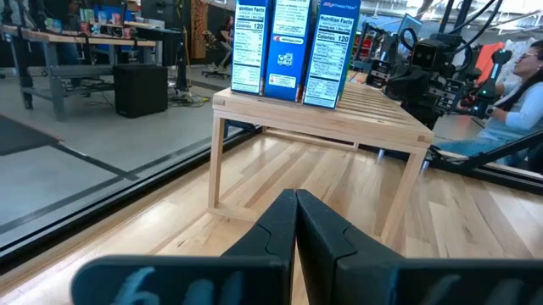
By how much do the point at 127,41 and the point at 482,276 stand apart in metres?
3.981

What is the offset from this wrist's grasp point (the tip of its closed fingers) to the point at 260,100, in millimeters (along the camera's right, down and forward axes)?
(-26, -84, 217)

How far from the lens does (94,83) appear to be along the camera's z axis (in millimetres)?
3578

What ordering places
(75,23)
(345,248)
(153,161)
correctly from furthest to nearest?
(75,23) → (153,161) → (345,248)

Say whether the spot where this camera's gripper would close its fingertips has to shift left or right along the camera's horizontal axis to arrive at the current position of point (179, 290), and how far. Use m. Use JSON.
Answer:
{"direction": "left", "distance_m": 0.022}

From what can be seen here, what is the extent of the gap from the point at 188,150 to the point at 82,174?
0.898 metres

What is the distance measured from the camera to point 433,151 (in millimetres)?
705

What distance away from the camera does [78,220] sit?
0.322 meters

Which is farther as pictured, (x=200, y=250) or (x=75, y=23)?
(x=75, y=23)

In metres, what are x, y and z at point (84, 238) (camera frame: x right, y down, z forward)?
(-0.215, 0.095, 0.310)

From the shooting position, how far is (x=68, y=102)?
3450 mm

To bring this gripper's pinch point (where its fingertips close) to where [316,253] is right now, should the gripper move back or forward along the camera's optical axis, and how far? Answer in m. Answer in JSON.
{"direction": "back", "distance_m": 0.034}

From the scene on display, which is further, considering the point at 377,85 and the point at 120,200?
the point at 377,85

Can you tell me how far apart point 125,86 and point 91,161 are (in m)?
1.319

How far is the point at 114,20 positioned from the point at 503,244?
13.595ft

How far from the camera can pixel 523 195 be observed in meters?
0.599

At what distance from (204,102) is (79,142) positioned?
207.8cm

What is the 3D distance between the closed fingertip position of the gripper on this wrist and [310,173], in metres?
0.449

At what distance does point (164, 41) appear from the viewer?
3.898 metres

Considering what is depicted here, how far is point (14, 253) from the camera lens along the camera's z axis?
269 millimetres

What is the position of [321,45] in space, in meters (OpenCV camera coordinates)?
(0.053, -0.122, 0.304)

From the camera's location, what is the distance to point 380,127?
0.305 m

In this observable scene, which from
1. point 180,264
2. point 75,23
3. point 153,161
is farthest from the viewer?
point 75,23

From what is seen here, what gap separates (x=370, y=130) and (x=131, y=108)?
3451 millimetres

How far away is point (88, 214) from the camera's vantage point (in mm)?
331

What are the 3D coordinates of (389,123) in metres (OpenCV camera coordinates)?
(0.132, -0.036, 0.314)

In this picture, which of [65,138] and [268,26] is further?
[65,138]
